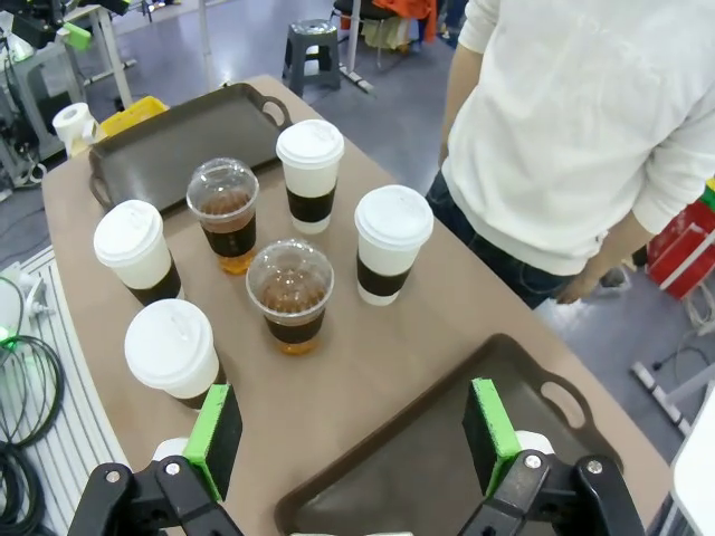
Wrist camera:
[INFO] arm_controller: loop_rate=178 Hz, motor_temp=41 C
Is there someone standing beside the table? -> Yes, a person in a white top is standing next to it.
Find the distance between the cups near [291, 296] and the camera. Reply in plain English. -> Relative to the camera, the cups near [291, 296] sit at a depth of 39.9cm.
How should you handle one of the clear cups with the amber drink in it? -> Grip it gently around the dark sleeve and keep it upright so the thin plastic doesn't crush and the drink doesn't spill.
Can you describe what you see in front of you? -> I see a brown table with white-lidded paper cups, clear cups of amber liquid and two dark trays, with a person in a white top standing beside it and my two green-tipped fingers at the bottom of the view.
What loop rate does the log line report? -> The log line reports a loop rate of 178 Hz.
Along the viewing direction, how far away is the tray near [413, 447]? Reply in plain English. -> The camera depth at the tray near [413, 447] is 46.4cm.
